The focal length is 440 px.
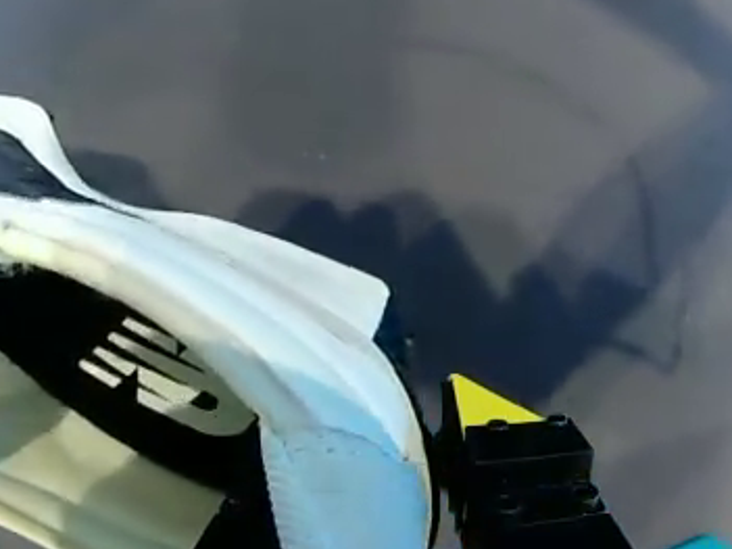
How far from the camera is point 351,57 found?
0.275 meters

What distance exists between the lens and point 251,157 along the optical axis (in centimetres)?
27.3

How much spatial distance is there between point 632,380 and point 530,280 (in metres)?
0.130

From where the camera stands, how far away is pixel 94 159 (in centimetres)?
26.5

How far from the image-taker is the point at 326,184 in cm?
27.8

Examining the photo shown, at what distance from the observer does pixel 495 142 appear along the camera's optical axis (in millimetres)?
285

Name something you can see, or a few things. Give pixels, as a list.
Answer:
- heel wall (343, 510)

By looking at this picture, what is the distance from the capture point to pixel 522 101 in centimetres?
28.5

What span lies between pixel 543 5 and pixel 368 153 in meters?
0.193

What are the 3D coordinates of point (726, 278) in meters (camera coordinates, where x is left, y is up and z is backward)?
(-0.327, -0.018, -0.306)

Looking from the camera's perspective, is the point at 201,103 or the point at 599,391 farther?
the point at 599,391

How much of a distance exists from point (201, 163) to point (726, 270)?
445mm

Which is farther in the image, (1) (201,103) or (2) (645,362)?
(2) (645,362)

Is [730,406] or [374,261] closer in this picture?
[374,261]

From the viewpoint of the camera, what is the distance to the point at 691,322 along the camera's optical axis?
0.304 meters

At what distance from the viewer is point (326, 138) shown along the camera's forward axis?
277mm

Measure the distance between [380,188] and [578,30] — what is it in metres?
0.213

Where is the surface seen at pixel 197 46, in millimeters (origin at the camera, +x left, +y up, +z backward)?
(125, 155, -266)
